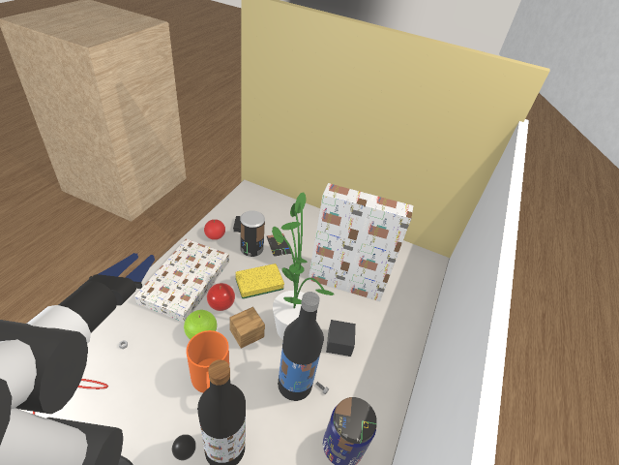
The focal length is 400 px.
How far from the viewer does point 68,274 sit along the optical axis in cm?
184.7

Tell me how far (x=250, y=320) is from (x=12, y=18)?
171.1 cm

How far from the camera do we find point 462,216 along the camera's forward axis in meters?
1.132

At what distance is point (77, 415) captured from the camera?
78.9 cm

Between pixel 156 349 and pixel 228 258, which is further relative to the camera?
pixel 228 258

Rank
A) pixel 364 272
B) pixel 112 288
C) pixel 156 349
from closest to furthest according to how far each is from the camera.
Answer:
pixel 112 288, pixel 156 349, pixel 364 272

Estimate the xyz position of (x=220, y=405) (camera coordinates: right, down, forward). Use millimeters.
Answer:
(-134, 259, 607)

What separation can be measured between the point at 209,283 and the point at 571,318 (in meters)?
1.845

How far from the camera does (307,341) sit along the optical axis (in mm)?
723

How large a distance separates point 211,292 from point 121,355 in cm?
23.3

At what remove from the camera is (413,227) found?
4.016ft

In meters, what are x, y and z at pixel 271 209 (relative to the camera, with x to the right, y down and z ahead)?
(-0.123, -0.073, 1.306)

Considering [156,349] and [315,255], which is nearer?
[156,349]

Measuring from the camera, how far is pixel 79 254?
6.370ft

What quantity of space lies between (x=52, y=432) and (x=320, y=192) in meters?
0.968

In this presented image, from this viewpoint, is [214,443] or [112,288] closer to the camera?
[112,288]

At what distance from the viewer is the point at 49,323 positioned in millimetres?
498

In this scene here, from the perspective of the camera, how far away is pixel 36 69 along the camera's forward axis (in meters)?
1.739

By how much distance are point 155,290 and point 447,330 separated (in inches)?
26.58

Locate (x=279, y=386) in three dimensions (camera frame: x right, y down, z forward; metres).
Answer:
(-0.065, 0.327, 0.863)

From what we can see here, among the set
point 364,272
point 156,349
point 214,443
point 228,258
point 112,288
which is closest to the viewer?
point 112,288

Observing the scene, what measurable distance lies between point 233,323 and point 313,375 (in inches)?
8.78

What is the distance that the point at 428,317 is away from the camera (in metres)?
1.061
